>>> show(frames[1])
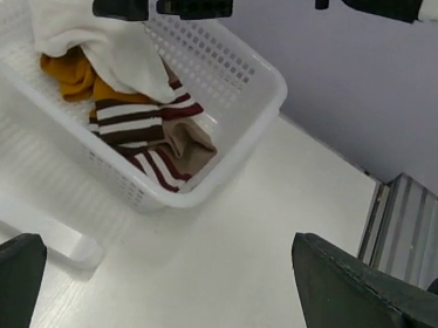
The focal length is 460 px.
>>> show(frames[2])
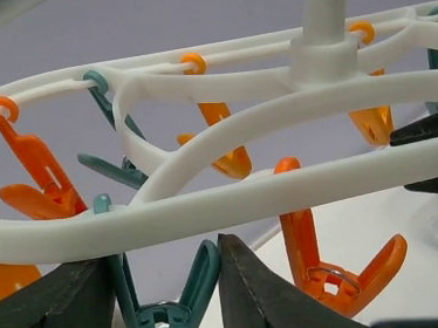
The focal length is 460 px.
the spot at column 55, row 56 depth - 0.469 m.
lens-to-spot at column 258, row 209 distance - 0.118 m.
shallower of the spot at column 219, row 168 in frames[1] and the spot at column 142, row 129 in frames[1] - The spot at column 219, row 168 in frames[1].
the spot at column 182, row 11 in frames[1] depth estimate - 0.405 m.
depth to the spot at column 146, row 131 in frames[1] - 0.534 m.
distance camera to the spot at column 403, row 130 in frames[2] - 0.154 m.
